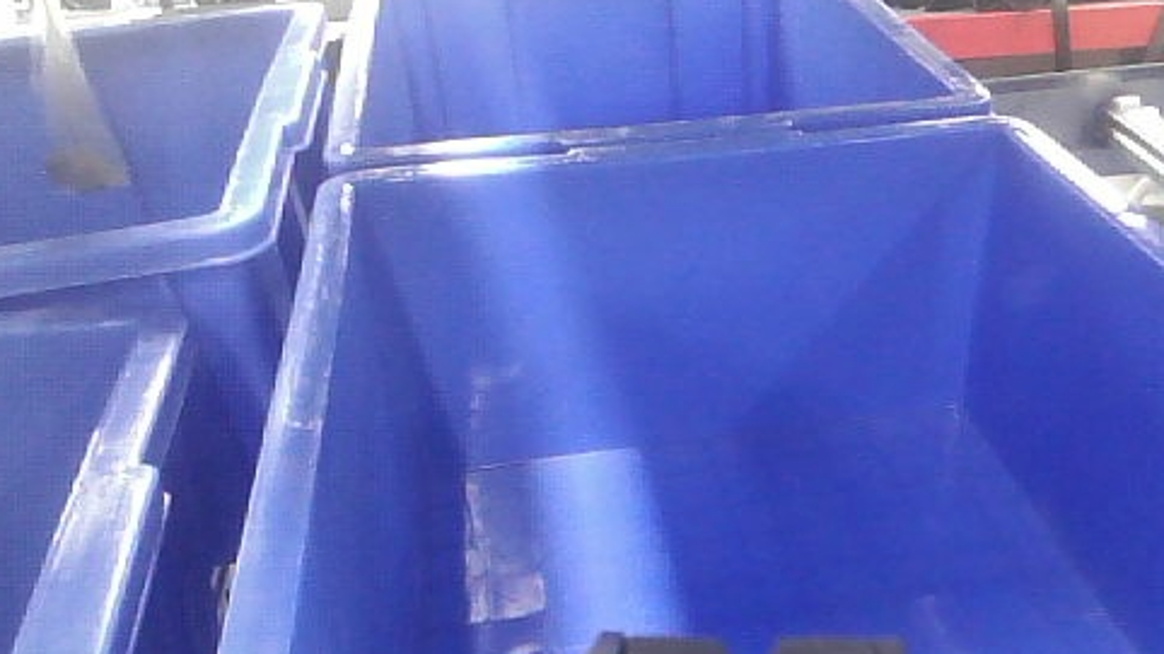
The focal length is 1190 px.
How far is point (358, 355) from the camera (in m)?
0.47
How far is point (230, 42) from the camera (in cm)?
75.4
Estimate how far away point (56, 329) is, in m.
0.45
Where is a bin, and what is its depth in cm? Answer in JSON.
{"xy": [641, 39], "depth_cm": 102.7}
